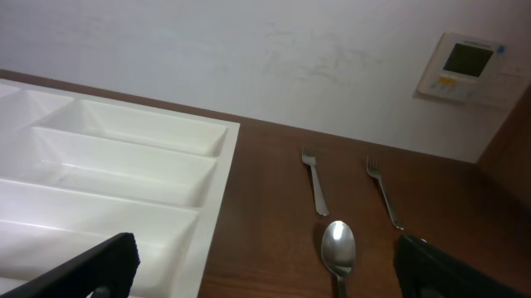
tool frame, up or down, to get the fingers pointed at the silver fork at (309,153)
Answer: down
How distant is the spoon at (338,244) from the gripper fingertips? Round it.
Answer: 0.24 meters
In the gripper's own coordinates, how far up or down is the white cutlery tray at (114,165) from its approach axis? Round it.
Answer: down: 0.10 meters
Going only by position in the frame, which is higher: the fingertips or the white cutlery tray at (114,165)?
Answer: the white cutlery tray at (114,165)
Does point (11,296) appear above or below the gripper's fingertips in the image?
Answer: below
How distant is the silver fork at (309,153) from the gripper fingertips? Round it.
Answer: 0.44 meters
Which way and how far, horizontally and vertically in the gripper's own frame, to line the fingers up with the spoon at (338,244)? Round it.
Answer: right: 0.08 meters, down: 0.15 meters
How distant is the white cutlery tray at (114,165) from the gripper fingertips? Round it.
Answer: 0.33 meters
